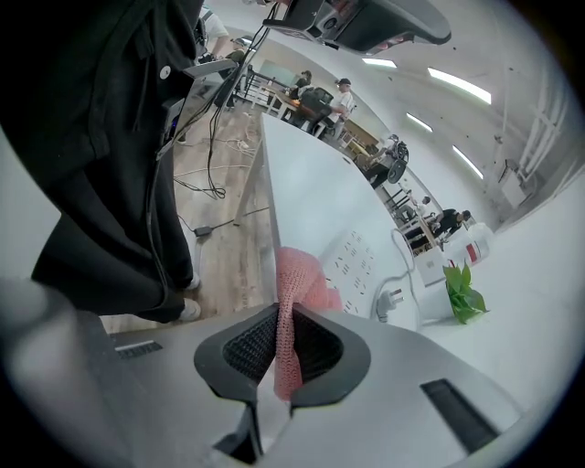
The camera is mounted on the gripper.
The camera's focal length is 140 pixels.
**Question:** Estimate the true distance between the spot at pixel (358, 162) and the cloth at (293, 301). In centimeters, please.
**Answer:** Around 359.5 cm.

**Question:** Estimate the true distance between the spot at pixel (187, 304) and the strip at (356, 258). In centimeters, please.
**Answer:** Around 81.2 cm.

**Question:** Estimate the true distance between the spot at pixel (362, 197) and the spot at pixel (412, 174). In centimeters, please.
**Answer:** Around 511.2 cm.

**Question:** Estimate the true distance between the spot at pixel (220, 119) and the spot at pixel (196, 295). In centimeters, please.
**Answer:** Around 292.0 cm.

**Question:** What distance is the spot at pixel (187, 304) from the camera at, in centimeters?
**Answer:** Around 58.1 cm.

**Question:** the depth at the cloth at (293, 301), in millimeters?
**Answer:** Around 101 mm.

